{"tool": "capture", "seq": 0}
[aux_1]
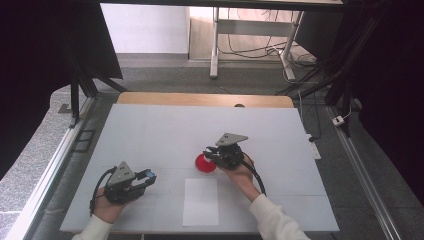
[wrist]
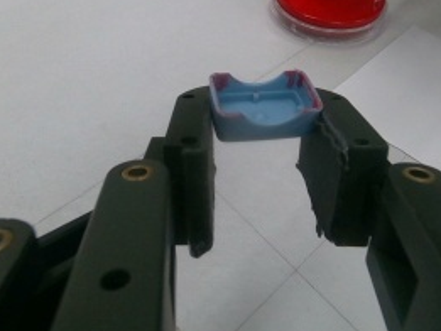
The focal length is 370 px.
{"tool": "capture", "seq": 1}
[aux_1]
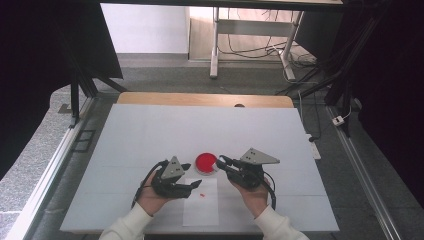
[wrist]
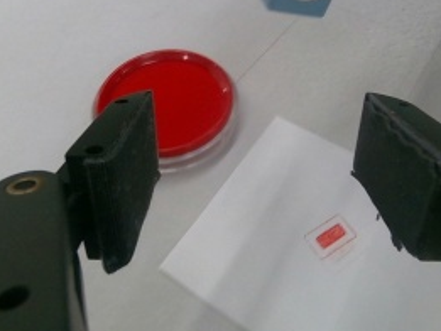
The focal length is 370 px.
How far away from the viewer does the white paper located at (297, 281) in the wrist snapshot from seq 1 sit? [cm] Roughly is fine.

16 cm

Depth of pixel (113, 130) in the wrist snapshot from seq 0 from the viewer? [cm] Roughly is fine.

20 cm

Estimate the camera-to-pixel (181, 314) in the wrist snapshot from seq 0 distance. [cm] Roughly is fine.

15 cm

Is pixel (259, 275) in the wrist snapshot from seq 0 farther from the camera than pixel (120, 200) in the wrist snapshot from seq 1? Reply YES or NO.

YES

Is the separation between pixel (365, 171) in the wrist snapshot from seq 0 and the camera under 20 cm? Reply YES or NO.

YES

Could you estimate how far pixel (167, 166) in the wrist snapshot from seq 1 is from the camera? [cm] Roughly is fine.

20 cm

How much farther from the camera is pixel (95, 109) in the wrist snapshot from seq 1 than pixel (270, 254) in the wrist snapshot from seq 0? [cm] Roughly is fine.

4 cm

